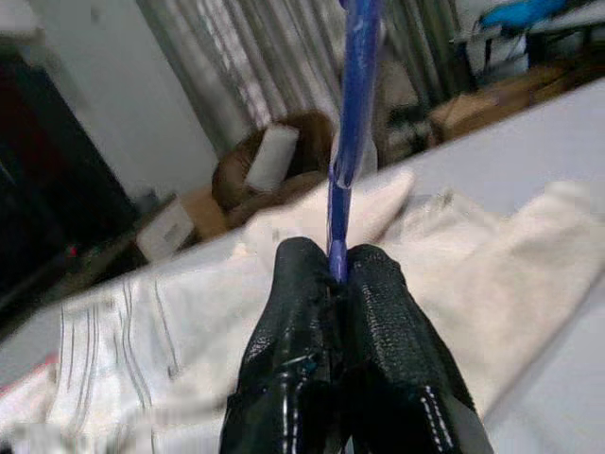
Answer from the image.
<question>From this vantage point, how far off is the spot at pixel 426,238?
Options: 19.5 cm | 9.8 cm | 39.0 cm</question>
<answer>39.0 cm</answer>
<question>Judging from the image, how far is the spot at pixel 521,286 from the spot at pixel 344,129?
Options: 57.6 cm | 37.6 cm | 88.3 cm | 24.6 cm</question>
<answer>24.6 cm</answer>
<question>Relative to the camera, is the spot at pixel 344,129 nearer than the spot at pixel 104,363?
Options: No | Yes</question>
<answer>Yes</answer>
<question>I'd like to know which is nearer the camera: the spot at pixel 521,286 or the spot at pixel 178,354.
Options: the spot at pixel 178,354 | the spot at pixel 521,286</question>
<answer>the spot at pixel 521,286</answer>
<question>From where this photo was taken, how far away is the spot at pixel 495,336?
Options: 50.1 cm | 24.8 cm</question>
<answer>24.8 cm</answer>
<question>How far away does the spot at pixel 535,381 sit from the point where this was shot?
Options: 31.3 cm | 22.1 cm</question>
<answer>22.1 cm</answer>
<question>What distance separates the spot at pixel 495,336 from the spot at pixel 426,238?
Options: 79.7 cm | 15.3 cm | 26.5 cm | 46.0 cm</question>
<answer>15.3 cm</answer>
